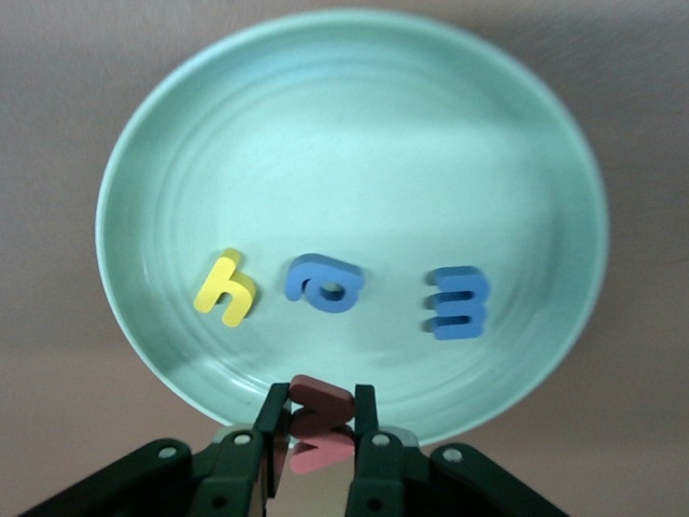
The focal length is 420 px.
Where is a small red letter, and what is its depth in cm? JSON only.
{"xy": [319, 421], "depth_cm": 14.5}
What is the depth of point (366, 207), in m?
0.176
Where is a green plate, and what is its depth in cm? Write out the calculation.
Position in the image: (195, 129)
Endpoints: (99, 197), (607, 250)
Size in pixels = √((607 − 99)² + (250 − 197)²) = 511 px
Physical size ≈ 18.8 cm
Depth = focal length × physical size ÷ size in pixels = 420 × 18.8 ÷ 511 = 15.5 cm
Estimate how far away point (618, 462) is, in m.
0.262
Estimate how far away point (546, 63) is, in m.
0.152
